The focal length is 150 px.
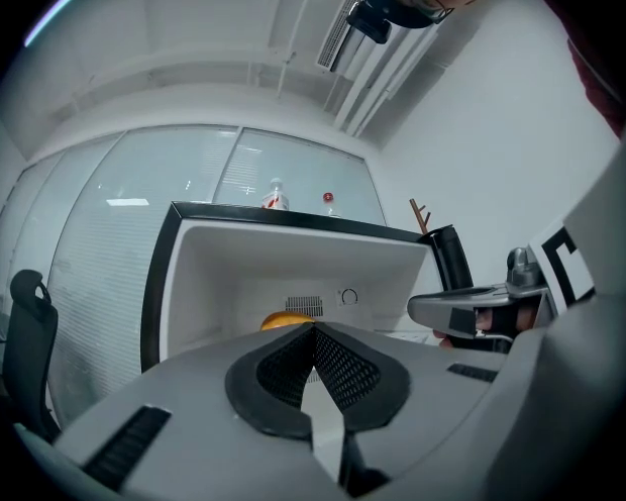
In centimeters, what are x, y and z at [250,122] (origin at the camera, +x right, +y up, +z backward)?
(-48.0, 98.8, -91.7)

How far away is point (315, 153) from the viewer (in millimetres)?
1031

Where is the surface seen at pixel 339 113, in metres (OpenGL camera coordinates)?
(0.250, 1.271, -1.113)

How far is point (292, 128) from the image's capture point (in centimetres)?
103.7

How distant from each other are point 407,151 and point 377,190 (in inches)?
21.11

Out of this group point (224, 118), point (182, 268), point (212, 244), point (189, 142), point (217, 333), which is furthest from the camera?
point (224, 118)

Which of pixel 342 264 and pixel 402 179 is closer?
pixel 342 264

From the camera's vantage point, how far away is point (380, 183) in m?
1.15

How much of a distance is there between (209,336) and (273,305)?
161mm

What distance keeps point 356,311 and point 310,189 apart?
2.419ft

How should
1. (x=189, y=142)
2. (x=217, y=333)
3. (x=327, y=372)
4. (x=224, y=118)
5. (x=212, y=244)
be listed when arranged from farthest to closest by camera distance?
(x=224, y=118), (x=189, y=142), (x=217, y=333), (x=212, y=244), (x=327, y=372)

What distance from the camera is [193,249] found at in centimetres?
13.4

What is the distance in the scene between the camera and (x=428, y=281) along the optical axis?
23.5 centimetres

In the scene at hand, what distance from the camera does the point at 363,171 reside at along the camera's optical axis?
1.17 metres

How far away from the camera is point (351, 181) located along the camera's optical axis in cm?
104.8

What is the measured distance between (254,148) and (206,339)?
1066 millimetres

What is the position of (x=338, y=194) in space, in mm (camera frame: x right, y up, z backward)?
(167, 364, -944)

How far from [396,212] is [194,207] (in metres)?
1.25

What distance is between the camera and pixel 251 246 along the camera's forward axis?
17.3cm

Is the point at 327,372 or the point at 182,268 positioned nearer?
the point at 327,372

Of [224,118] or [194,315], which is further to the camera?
[224,118]

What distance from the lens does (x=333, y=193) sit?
3.059 ft

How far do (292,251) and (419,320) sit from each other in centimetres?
16.7
